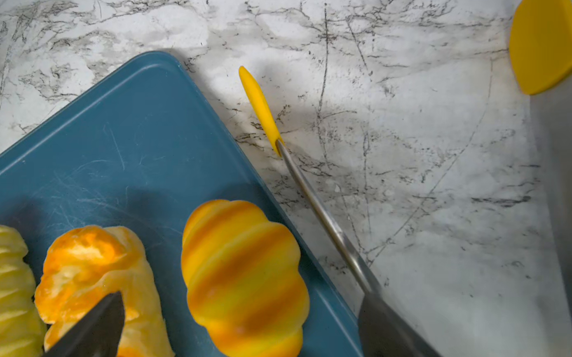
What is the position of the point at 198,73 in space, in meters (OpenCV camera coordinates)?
(-0.078, -0.087, 0.229)

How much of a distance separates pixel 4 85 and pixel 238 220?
0.31 meters

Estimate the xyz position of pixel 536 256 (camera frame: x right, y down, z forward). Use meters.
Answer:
(0.134, 0.038, 0.180)

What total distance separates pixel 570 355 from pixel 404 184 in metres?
0.10

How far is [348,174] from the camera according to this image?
19.8 cm

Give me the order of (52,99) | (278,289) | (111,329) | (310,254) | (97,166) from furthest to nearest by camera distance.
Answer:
(52,99)
(97,166)
(310,254)
(278,289)
(111,329)

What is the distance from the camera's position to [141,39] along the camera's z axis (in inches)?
9.64

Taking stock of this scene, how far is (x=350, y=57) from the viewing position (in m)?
0.22

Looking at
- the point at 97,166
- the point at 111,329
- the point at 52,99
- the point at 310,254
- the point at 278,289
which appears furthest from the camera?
the point at 52,99

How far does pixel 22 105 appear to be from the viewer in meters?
0.23

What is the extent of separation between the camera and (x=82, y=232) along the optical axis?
14.9cm

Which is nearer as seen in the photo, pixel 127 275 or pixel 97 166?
pixel 127 275

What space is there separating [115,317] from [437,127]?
0.21m

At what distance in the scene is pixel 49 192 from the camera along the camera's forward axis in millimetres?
205

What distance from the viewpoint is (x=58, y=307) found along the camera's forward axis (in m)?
0.14

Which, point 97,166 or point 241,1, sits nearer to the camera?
point 97,166

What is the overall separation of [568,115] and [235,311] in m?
0.20

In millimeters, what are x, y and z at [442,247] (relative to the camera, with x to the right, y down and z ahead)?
(89, 37, 183)

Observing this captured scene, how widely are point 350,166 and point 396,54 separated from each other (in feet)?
0.30

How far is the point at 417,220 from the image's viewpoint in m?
0.19

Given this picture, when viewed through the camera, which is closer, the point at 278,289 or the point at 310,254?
the point at 278,289

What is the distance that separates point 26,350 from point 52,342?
0.167ft

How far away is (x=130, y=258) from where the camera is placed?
160 mm
